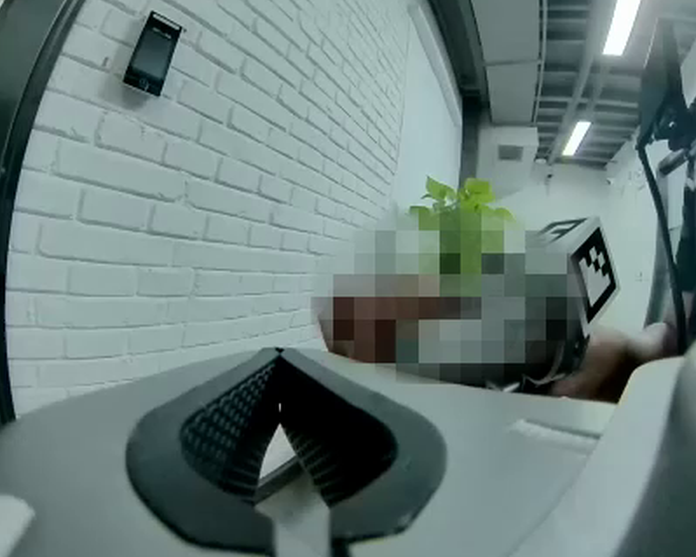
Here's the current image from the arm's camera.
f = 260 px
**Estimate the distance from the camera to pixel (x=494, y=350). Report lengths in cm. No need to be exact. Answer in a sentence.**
Pixel (x=494, y=350) appears at a camera distance of 16 cm.

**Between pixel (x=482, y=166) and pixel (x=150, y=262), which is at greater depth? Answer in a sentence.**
Comparing pixel (x=150, y=262) and pixel (x=482, y=166), the more distant object is pixel (x=482, y=166).

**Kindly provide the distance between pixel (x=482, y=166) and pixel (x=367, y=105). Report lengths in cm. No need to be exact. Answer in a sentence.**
The distance separating pixel (x=482, y=166) and pixel (x=367, y=105) is roughly 306 cm.

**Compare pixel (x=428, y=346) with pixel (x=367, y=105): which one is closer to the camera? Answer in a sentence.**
Pixel (x=428, y=346) and pixel (x=367, y=105) differ in depth, and the closer of them is pixel (x=428, y=346).

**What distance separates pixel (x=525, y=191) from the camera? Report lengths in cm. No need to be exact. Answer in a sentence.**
The distance between the camera and pixel (x=525, y=191) comes out to 343 cm.

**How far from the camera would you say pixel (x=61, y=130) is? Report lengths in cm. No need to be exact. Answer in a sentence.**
In this image, the depth of pixel (x=61, y=130) is roughly 20 cm.

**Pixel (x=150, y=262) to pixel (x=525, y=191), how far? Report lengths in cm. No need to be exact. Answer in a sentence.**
A straight line from pixel (x=150, y=262) to pixel (x=525, y=191) would be 435 cm long.

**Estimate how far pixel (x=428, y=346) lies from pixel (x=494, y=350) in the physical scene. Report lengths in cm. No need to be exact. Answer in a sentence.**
In the real scene, pixel (x=494, y=350) and pixel (x=428, y=346) are separated by 4 cm, point to point.

